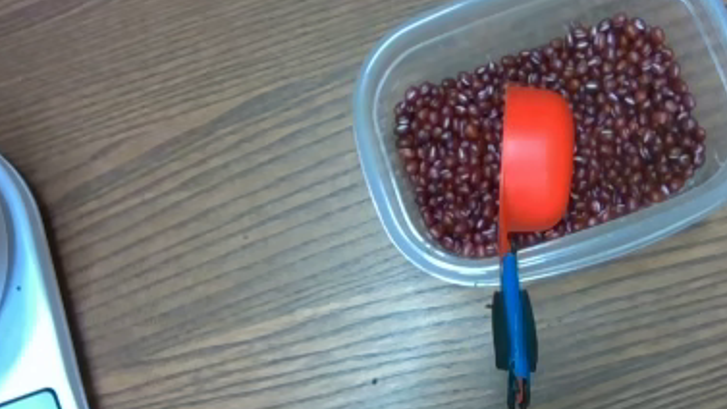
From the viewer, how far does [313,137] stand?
343 mm

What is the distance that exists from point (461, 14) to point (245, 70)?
0.462 ft

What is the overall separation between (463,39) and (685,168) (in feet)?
0.38

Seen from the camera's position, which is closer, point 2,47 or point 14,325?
point 14,325

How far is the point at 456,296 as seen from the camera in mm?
313

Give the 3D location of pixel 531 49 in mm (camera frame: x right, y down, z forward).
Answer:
(81, -74, 296)

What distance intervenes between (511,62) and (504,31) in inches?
0.85

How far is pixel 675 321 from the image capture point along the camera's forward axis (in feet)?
0.95

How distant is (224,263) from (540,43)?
0.642 feet

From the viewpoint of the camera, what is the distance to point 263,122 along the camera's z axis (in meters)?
0.35

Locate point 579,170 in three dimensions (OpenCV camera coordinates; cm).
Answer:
(10.2, -1.6, 28.6)

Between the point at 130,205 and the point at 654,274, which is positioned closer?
the point at 654,274

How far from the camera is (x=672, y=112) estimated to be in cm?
27.2

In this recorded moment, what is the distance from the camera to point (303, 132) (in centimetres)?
34.5

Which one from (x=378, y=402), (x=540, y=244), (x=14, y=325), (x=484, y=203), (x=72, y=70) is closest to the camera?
(x=540, y=244)

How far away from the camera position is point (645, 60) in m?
0.28

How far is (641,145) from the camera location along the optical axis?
0.909 ft
